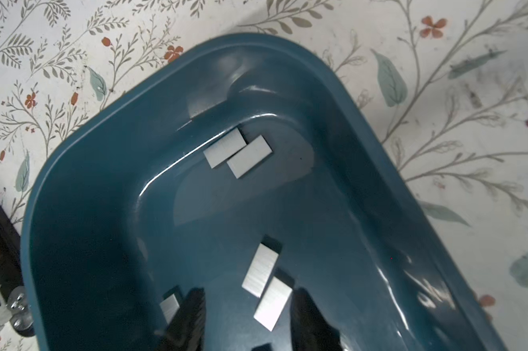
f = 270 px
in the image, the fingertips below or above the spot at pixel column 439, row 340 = above
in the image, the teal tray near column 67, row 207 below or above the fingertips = above
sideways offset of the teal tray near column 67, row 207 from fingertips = 9.5 centimeters to the left
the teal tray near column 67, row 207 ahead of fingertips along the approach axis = 5.5 centimeters
